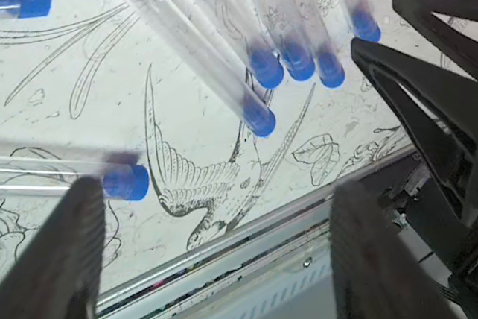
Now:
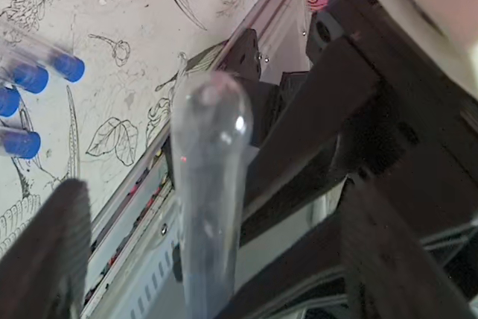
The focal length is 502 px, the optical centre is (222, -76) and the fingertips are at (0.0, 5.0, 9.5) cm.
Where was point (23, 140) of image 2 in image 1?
[262, 113]
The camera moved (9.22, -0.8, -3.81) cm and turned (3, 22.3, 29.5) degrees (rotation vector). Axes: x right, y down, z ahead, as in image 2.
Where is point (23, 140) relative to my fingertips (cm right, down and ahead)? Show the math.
In image 1: (262, 113)
Lens distortion: small
Corrected for the turn = (262, 113) rotated by (-3, -22.3, -29.5) degrees = (170, 149)
Shift in x = 170 - 23 = 147 px
Pixels from centre = 170 - 222 = -52 px
Depth = (focal length · move right - pixels from centre · move ahead) / shift = (502 · 9.22 - (-52) · (-3.81)) / 147 = (4628.44 - 198.12) / 147 = 4430.32 / 147 = 30.1 cm
Right of the camera ≈ -11.9 cm
Down from the camera ≈ 12.1 cm
Offset = (right, down, depth) - fingertips = (-11.9, 12.1, 30.1) - (0.0, 5.0, 9.5) = (-11.9, 7.1, 20.6) cm
Between the fingers? no
